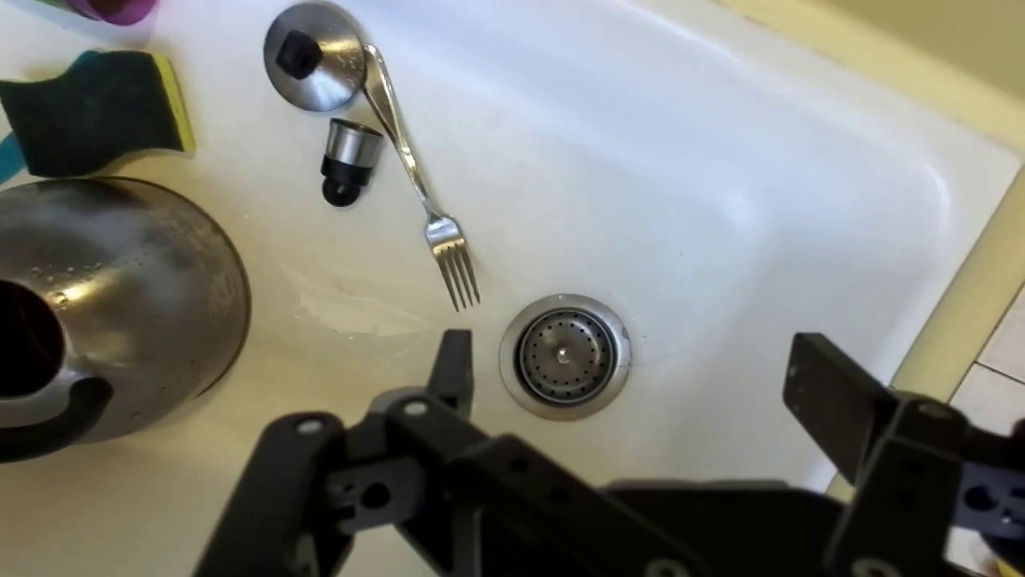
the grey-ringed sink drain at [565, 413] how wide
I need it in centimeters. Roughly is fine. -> About 11 centimeters.
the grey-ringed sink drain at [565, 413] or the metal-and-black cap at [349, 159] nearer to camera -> The metal-and-black cap.
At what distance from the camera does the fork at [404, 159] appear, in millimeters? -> About 452 millimeters.
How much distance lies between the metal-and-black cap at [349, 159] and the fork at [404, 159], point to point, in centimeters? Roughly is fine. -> About 4 centimeters.
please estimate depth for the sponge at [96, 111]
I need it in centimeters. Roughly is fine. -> About 42 centimeters.
